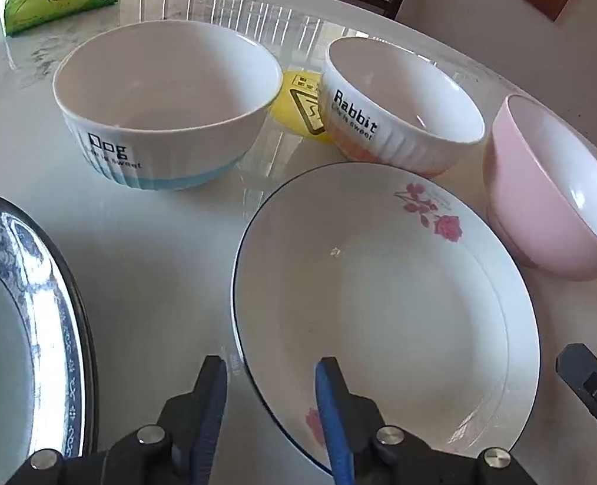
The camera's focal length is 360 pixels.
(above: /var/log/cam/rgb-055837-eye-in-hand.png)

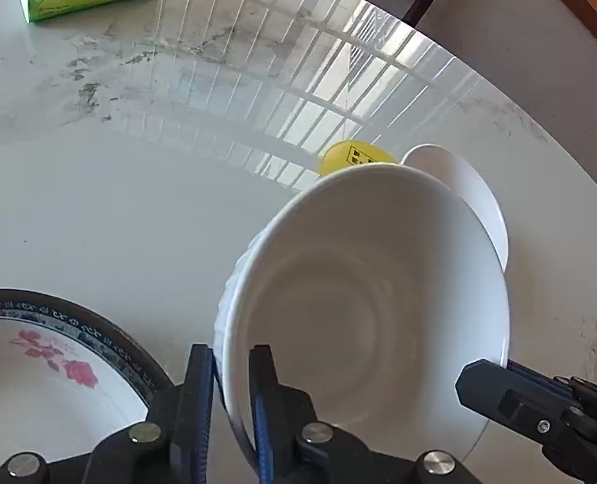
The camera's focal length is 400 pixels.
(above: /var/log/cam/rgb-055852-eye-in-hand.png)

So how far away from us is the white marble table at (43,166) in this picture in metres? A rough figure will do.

Around 0.21 metres.

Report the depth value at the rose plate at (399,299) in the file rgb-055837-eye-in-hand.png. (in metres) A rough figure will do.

Around 0.19 metres.

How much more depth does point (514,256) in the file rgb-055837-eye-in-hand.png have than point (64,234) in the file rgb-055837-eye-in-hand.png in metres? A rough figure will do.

Around 0.08 metres.

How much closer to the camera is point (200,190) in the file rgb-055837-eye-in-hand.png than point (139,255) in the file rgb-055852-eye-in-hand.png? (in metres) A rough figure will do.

0.03 metres.

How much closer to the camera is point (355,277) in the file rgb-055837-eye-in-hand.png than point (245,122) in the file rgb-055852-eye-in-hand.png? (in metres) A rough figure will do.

0.10 metres.

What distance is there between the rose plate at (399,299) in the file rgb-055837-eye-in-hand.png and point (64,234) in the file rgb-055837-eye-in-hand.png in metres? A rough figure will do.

Around 0.18 metres.

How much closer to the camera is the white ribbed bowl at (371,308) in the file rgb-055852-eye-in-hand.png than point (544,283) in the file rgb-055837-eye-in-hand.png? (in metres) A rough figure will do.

0.08 metres.

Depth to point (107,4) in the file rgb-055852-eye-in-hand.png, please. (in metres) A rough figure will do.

Around 0.28 metres.

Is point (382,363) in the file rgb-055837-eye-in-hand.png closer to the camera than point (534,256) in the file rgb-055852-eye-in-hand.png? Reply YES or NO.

YES.

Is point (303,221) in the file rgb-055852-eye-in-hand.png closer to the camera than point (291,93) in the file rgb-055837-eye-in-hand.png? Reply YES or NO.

YES.

